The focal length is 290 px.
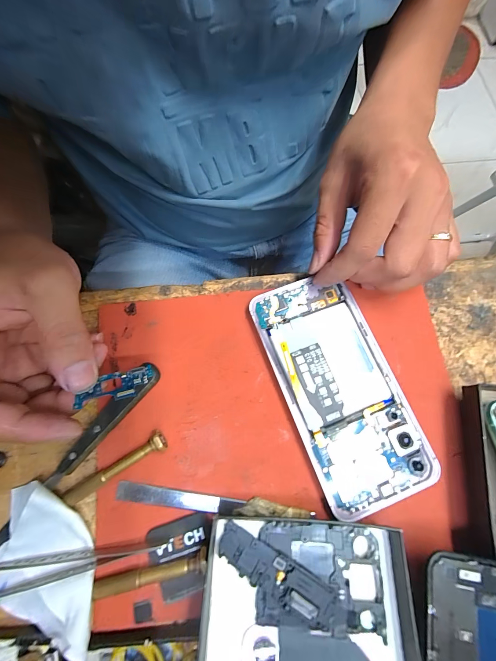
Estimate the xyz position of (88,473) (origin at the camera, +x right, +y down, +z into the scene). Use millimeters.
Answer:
(-108, 96, 194)

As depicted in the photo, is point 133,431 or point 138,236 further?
point 138,236

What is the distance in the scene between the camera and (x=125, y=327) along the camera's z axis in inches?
8.54

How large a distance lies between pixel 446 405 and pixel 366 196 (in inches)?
6.22

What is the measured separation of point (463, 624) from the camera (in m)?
0.146

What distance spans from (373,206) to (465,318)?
13.5 centimetres

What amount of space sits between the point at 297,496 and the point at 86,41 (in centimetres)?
30.9

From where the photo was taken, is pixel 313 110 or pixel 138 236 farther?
pixel 138 236

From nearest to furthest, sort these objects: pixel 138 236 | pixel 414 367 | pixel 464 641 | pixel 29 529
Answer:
pixel 464 641, pixel 29 529, pixel 414 367, pixel 138 236

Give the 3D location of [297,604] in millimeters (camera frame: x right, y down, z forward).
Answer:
(27, 148, 155)

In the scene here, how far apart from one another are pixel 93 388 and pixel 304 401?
0.434ft

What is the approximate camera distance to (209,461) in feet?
0.634

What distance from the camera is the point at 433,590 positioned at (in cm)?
15.0

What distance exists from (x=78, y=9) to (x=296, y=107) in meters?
0.168

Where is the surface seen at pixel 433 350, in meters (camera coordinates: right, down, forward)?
(0.142, 0.015, 0.220)

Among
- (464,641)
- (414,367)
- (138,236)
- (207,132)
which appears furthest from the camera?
(138,236)

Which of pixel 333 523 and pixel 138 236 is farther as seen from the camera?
pixel 138 236

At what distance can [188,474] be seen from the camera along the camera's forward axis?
190mm

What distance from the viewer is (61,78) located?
0.589 feet

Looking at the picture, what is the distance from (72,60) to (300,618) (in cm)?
34.6

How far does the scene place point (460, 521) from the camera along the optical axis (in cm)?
18.4

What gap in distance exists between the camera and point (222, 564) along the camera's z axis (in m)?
0.165

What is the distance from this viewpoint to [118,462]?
0.186 meters
